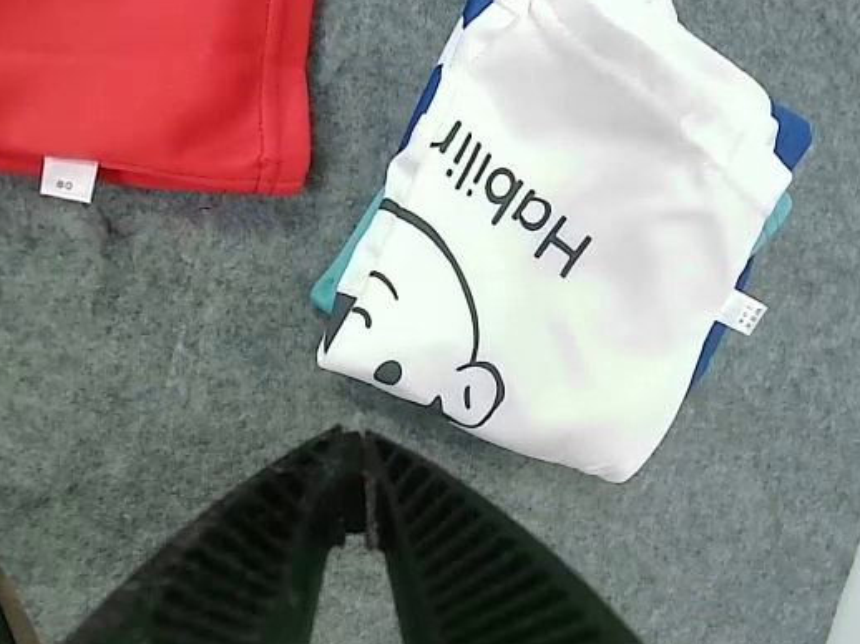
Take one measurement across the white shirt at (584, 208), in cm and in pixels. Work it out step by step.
True size ≈ 16.0 cm
Endpoints: (468, 431), (681, 23)
Apparent size = √((681 − 468)² + (431 − 23)²) = 460 px
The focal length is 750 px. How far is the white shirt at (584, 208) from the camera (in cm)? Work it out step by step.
Distance = focal length × true size / apparent size = 750 × 16.0 / 460 = 26.1 cm
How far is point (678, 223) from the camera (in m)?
0.282
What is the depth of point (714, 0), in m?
0.355
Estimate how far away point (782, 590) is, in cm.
43.8
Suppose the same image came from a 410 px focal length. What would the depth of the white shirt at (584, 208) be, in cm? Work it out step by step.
Distance = focal length × true size / apparent size = 410 × 16.0 / 460 = 14.3 cm
